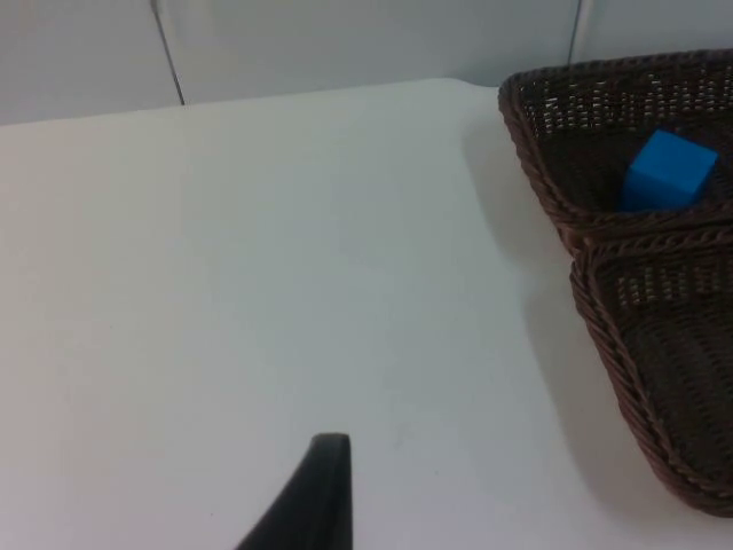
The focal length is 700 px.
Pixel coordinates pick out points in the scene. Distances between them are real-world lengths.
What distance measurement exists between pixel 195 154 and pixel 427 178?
8.55 inches

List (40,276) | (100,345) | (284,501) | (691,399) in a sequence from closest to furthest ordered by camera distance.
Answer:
1. (284,501)
2. (691,399)
3. (100,345)
4. (40,276)

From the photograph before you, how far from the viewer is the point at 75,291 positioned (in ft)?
1.798

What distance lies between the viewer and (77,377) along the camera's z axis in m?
0.496

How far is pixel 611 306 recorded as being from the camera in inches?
18.90

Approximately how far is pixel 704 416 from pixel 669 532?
7.9 cm

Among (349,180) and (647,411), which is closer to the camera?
(647,411)

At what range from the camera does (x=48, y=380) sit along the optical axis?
1.622 feet

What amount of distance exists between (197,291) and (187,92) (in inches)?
9.78

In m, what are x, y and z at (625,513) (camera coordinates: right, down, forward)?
(0.151, 0.134, 0.420)

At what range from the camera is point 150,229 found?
0.590 meters

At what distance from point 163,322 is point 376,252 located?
0.173m

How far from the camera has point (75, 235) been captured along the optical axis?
1.929ft

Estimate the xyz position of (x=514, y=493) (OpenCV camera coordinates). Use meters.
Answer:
(0.088, 0.125, 0.430)

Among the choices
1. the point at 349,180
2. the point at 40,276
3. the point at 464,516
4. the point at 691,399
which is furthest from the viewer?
the point at 349,180

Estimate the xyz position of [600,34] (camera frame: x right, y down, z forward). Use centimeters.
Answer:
(23.2, -25.6, 71.6)

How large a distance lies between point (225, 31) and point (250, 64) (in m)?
0.040

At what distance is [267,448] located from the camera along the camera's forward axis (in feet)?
1.491

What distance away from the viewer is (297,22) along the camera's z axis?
0.655 m

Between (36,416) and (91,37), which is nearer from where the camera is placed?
(36,416)

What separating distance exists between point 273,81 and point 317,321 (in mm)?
295

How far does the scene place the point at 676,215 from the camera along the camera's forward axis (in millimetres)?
484

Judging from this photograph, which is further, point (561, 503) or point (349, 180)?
point (349, 180)
